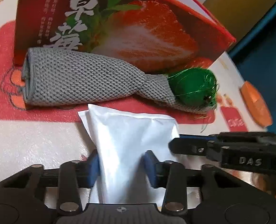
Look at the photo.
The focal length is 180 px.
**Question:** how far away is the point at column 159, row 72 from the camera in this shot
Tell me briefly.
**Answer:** 27 centimetres, roughly.

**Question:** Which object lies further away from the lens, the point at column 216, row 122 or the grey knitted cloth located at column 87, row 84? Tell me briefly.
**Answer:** Farther: the point at column 216, row 122

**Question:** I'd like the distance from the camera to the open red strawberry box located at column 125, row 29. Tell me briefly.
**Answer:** Roughly 18 centimetres.

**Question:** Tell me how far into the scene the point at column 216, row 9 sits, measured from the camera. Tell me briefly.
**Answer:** Its depth is about 63 centimetres.

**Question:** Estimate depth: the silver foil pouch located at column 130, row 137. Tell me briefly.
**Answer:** The depth is 17 centimetres.

